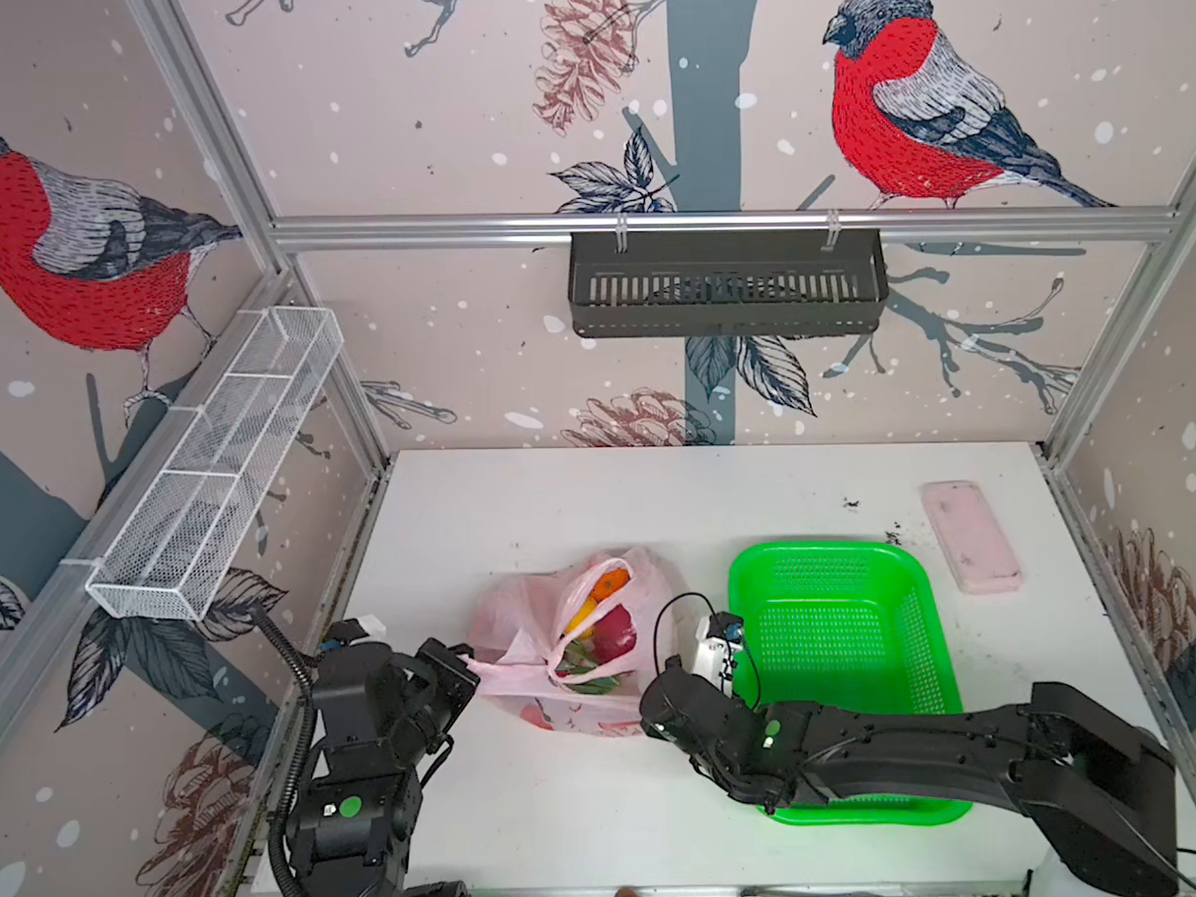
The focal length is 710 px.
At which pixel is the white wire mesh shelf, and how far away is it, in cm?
(199, 487), 77.9 cm
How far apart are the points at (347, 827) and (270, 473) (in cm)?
45.0
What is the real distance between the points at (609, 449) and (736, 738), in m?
0.75
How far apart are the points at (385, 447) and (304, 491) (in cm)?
22.2
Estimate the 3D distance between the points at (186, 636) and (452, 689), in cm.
37.4
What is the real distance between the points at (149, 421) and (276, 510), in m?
0.26
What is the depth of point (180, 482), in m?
0.76
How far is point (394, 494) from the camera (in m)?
1.22
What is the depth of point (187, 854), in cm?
80.5
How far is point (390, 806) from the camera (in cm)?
53.1
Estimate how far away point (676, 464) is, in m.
1.28
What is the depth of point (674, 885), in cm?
81.5
